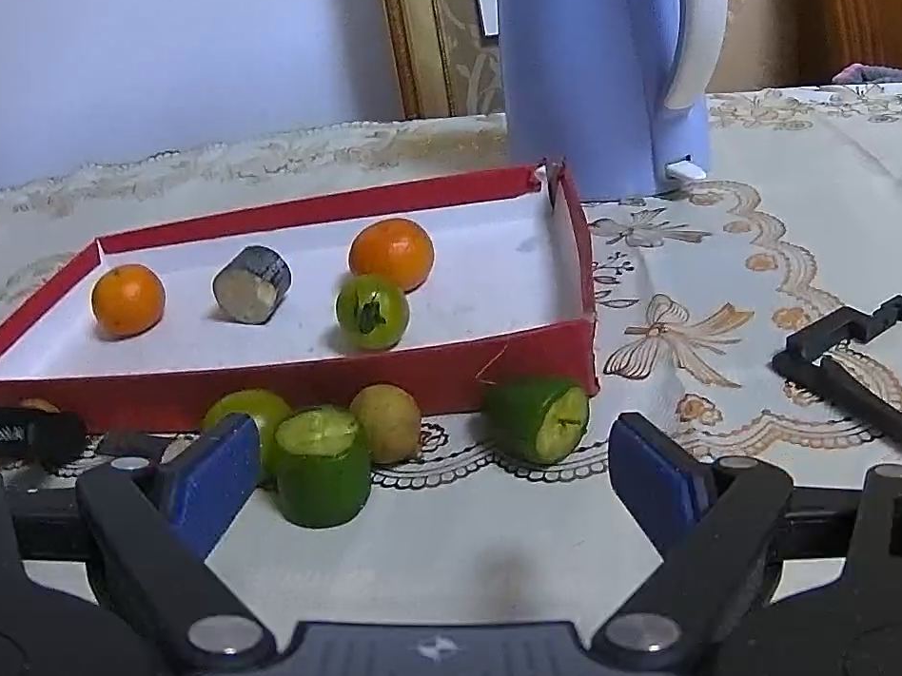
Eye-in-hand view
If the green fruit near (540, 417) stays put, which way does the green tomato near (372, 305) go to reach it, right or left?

right

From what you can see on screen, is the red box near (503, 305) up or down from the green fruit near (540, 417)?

up

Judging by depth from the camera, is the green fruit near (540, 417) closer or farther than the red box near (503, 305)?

closer

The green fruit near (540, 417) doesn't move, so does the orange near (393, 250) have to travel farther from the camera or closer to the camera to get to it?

closer

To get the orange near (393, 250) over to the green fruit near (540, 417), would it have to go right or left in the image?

right

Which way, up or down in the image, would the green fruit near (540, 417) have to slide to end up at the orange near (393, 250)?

up

